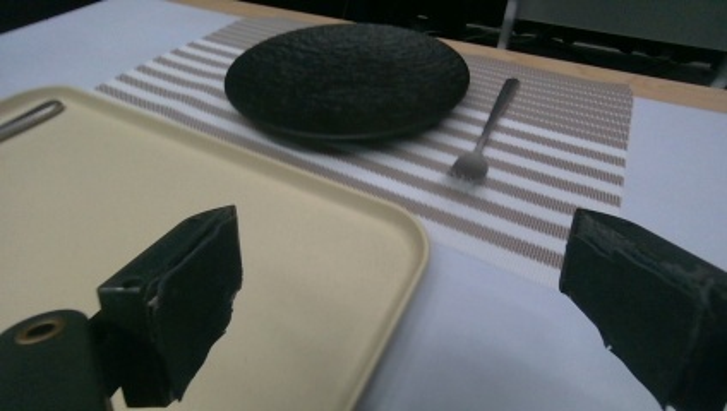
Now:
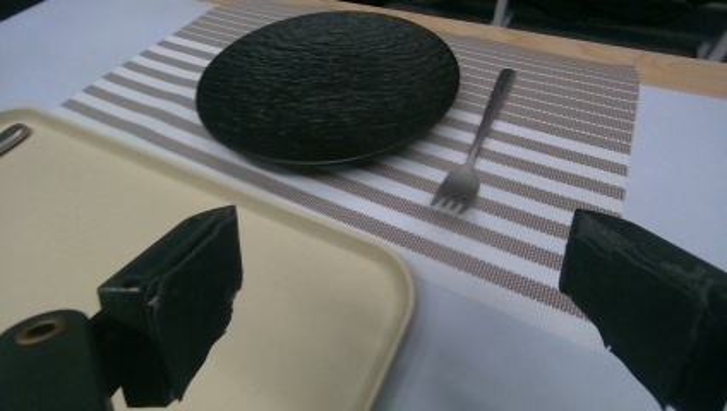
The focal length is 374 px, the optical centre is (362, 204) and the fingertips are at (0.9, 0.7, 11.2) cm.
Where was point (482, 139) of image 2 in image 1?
[489, 132]
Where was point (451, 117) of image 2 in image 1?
[461, 113]
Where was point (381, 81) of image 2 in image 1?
[396, 80]
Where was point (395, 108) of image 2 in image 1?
[409, 102]
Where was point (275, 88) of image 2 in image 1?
[297, 82]
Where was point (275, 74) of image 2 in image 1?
[298, 71]
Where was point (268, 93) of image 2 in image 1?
[291, 85]
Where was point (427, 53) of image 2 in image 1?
[439, 59]
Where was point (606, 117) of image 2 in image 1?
[603, 120]
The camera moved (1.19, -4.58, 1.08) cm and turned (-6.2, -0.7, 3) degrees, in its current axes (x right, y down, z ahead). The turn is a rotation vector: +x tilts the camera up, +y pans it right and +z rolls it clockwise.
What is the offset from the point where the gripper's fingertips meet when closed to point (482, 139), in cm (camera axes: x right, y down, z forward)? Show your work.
Same point in image 1: (489, 132)
Lens distortion: small
Corrected for the turn = (489, 132) rotated by (6.2, 0.7, -3) degrees = (493, 82)
Disparity in y = 82 - 139 = -57 px
Pixels from centre = 82 - 204 = -122 px
Depth = (focal length * move down - pixels from centre * move ahead) / disparity = (374 * (-4.58) - (-122) * 1.08) / (-57) = (-1712.92 - (-131.76)) / (-57) = -1581.16 / (-57) = 27.7 cm
Right of the camera = (x - centre x) * depth / focal length = (482 - 362) * 27.7 / 374 = 8.9 cm
Down from the camera = (y - centre y) * depth / focal length = (139 - 204) * 27.7 / 374 = -4.8 cm
Offset = (right, down, depth) - fingertips = (8.9, -4.8, 27.7) - (0.9, 0.7, 11.2) = (8.0, -5.5, 16.5) cm
Would closing now pinch that exact spot? no
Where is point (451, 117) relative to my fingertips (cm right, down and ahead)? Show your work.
Same point in image 1: (461, 113)
Lens distortion: small
Corrected for the turn = (461, 113) rotated by (6.2, 0.7, -3) degrees = (463, 63)
Disparity in y = 63 - 117 = -54 px
Pixels from centre = 63 - 204 = -141 px
Depth = (focal length * move down - pixels from centre * move ahead) / disparity = (374 * (-4.58) - (-141) * 1.08) / (-54) = (-1712.92 - (-152.28)) / (-54) = -1560.64 / (-54) = 28.9 cm
Right of the camera = (x - centre x) * depth / focal length = (451 - 362) * 28.9 / 374 = 6.9 cm
Down from the camera = (y - centre y) * depth / focal length = (117 - 204) * 28.9 / 374 = -6.7 cm
Offset = (right, down, depth) - fingertips = (6.9, -6.7, 28.9) - (0.9, 0.7, 11.2) = (6.0, -7.4, 17.7) cm
Would closing now pinch that exact spot? no
